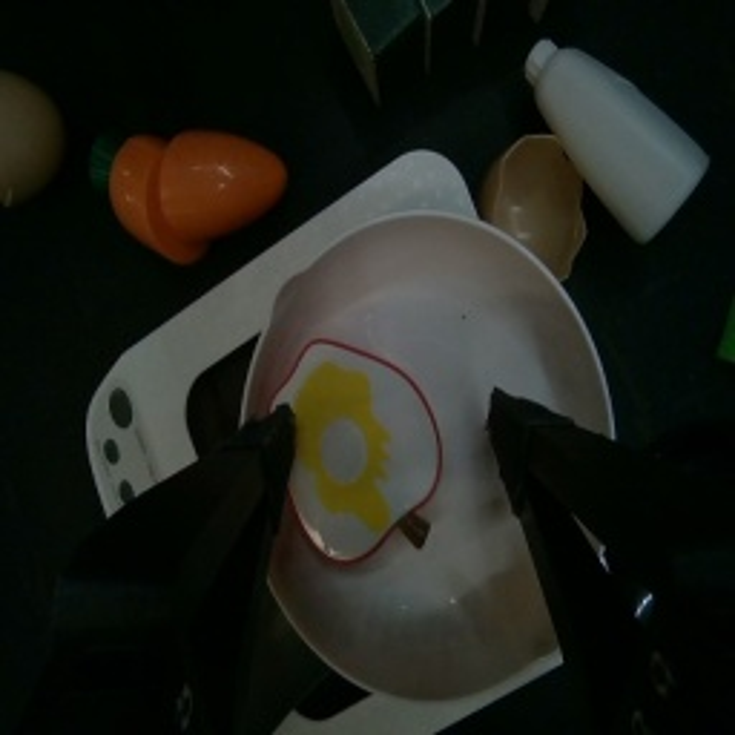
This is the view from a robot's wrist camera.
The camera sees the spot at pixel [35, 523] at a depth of 229 millimetres.
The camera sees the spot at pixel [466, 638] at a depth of 158 millimetres.
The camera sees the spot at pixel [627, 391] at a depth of 195 millimetres.
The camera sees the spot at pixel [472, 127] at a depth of 201 millimetres.
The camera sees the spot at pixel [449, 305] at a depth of 157 millimetres.
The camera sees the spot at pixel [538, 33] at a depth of 199 millimetres.
